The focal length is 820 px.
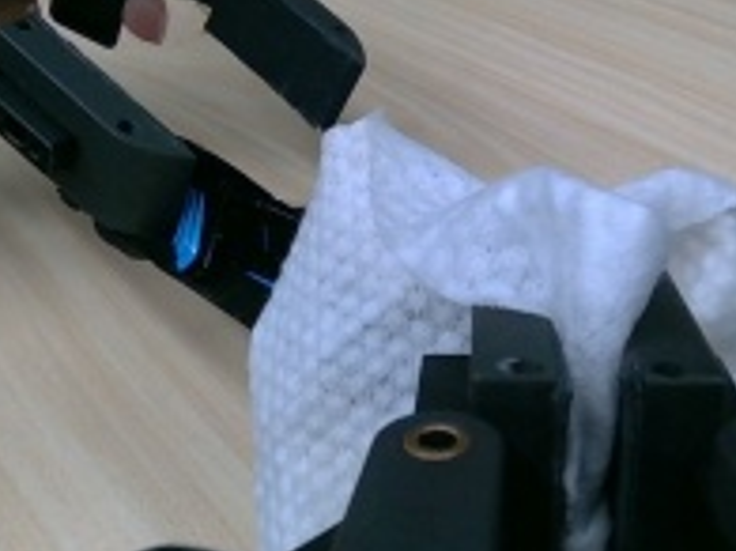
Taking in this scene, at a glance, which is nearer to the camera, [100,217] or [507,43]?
[100,217]

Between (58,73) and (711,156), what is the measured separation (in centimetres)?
17.0

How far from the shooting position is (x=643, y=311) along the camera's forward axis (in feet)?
0.28

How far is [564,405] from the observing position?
0.252 ft

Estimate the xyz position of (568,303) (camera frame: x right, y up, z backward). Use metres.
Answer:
(0.022, -0.003, -0.088)

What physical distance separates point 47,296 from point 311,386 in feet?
0.57

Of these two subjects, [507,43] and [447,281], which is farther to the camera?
[507,43]

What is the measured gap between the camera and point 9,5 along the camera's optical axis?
0.688 ft

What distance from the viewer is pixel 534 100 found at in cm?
26.2

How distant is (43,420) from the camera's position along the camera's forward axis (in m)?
0.22

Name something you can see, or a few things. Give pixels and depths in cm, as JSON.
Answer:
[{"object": "white wipe", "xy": [435, 266], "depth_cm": 9.7}]

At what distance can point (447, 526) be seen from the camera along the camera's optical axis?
0.194ft

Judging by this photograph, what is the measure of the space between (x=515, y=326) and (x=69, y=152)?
0.10 meters

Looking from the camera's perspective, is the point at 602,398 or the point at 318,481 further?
the point at 318,481

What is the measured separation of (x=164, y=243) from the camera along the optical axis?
16.5cm

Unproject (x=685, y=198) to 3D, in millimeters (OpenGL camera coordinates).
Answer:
(37, 9, -91)

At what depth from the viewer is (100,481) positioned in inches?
8.13

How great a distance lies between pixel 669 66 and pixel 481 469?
0.745 ft
